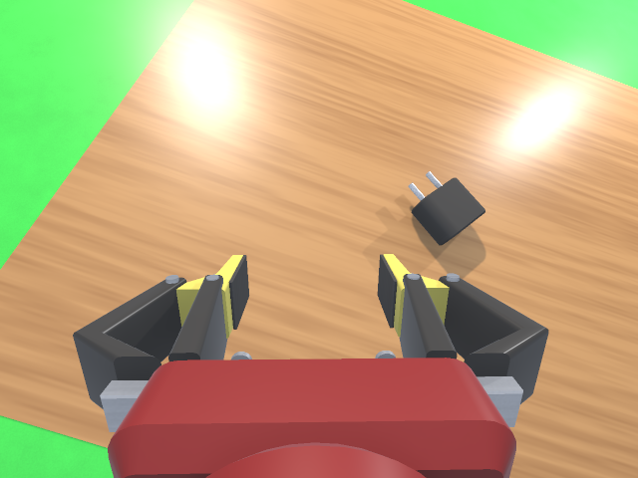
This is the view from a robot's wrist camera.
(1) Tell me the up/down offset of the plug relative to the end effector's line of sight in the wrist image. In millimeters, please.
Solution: Nudge it 13 mm up.
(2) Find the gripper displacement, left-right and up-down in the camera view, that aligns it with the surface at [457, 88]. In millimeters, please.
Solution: You'd go 135 mm to the right and 101 mm up.
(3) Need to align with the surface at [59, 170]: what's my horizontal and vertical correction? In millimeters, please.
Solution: It needs 168 mm to the left and 40 mm up.
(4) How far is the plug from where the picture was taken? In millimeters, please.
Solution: Roughly 232 mm.
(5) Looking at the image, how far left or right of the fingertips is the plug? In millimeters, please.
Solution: My estimate is 92 mm to the right.
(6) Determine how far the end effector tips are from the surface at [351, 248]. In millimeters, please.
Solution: I'd put it at 81 mm.
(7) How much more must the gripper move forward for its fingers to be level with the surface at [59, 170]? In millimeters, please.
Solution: Something like 82 mm.
